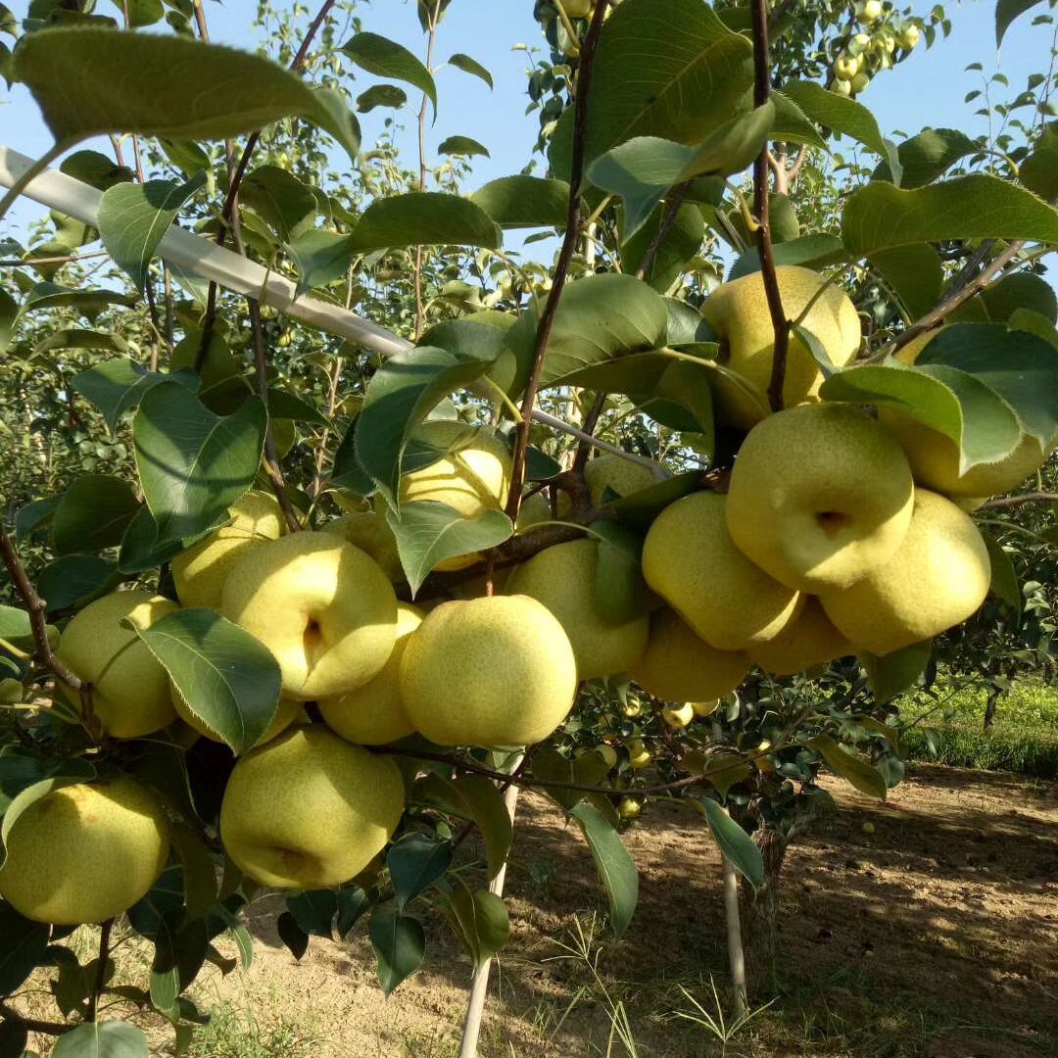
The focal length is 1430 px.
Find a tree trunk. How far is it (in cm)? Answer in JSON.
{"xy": [765, 913], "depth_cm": 364.0}
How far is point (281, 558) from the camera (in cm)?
72.2
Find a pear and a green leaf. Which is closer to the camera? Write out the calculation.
Pear: at (820, 497), depth ≈ 65.2 cm
Green leaf: at (172, 101), depth ≈ 50.8 cm
Depths: 50.8 < 65.2
Closer: green leaf
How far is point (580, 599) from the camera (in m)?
0.744
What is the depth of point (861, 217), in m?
0.701
